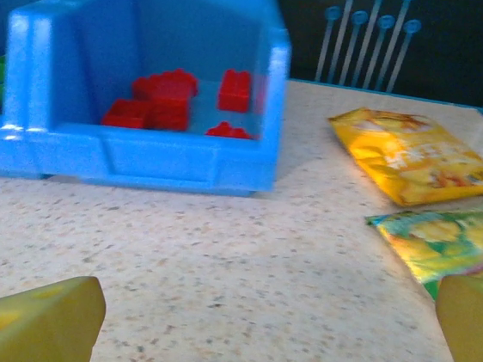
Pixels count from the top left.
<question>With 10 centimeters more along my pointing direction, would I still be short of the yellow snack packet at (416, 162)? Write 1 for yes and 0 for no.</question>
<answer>1</answer>
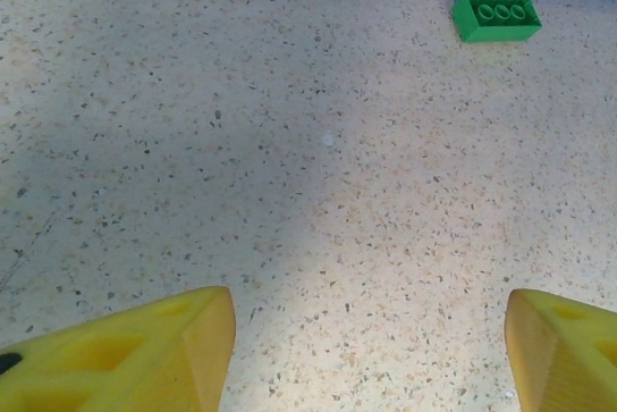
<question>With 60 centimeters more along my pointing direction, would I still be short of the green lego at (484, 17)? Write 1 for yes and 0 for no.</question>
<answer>0</answer>
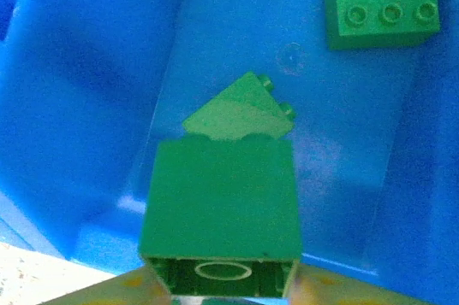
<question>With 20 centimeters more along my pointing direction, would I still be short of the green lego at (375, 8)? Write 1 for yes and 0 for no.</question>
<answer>0</answer>
